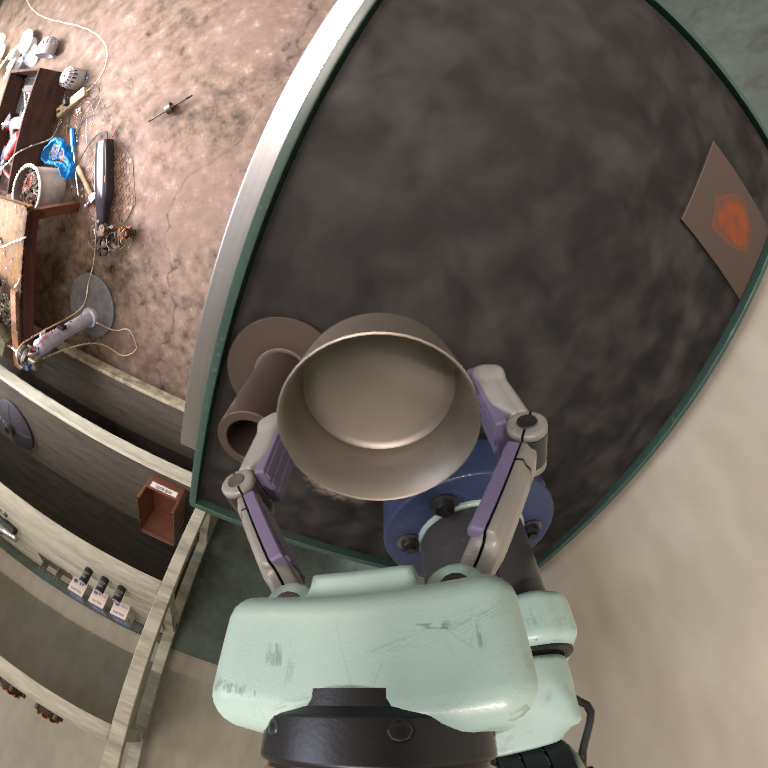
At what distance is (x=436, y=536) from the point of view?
0.280 meters

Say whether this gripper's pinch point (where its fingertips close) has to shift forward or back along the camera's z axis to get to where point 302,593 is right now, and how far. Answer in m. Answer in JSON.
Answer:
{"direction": "back", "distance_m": 0.065}

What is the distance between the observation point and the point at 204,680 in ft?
2.729

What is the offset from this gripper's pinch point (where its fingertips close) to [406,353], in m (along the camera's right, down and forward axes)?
(0.011, -0.025, 0.013)

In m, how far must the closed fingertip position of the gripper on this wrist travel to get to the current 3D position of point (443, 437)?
0.034

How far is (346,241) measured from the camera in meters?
0.231

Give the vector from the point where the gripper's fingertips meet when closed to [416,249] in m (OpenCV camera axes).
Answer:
(0.024, -0.107, 0.105)

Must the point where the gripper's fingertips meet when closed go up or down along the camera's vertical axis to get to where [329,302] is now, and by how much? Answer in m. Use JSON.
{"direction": "up", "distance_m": 0.072}

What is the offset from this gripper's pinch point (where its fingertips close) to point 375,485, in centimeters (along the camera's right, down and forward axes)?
(-0.2, 3.0, 1.5)

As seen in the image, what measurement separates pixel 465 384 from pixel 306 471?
69 millimetres

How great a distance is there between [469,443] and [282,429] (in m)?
0.069

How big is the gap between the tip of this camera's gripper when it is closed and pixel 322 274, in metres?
0.151

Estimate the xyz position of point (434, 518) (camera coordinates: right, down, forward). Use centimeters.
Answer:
(4.5, 11.9, 29.5)

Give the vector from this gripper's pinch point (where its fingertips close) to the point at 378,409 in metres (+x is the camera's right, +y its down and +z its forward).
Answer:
(-0.001, -0.002, 0.025)

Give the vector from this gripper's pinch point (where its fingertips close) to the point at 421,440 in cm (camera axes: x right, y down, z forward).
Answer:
(1.9, 1.3, 2.9)

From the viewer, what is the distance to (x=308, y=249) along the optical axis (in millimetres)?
233

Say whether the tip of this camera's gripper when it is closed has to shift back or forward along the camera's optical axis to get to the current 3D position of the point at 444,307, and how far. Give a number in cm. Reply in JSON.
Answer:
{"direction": "forward", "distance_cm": 12.6}

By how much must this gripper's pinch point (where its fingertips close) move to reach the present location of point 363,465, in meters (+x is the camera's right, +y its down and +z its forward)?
(-0.007, 0.023, 0.024)

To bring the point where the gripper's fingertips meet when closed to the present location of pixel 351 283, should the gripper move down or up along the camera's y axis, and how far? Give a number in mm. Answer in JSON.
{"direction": "up", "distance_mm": 85}

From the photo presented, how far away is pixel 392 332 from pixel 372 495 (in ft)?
0.232
